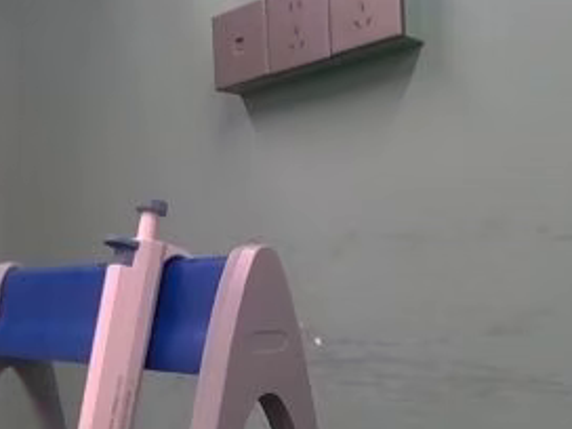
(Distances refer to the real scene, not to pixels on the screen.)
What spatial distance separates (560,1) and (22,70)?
0.913m

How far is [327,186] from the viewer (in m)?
0.911

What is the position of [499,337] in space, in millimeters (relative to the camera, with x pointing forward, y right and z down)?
(759, 196, 114)

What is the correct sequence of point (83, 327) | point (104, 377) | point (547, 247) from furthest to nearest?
1. point (547, 247)
2. point (83, 327)
3. point (104, 377)

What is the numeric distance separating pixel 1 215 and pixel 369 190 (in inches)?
31.01

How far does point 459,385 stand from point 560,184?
21.0 cm

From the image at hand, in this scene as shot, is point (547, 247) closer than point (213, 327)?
No

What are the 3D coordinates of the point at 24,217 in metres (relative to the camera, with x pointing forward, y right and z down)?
(1.355, -0.428, 0.007)

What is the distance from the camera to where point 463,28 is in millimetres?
804

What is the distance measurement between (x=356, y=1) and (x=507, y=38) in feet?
0.519

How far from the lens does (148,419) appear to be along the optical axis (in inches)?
43.57

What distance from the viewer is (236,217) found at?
3.305 feet

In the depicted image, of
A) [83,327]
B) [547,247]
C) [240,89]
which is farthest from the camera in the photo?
[240,89]

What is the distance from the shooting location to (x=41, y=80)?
1.328m

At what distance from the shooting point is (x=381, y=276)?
2.805ft

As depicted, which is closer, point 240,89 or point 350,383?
point 350,383

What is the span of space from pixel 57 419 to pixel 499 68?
1.629 ft

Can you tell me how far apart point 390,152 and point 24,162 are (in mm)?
731

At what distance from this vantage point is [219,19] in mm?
989

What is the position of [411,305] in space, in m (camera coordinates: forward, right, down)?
(0.828, 0.125, 0.093)

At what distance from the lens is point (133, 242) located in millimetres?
480

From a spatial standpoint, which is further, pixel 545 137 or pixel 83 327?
pixel 545 137

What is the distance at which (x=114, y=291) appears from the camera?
18.53 inches
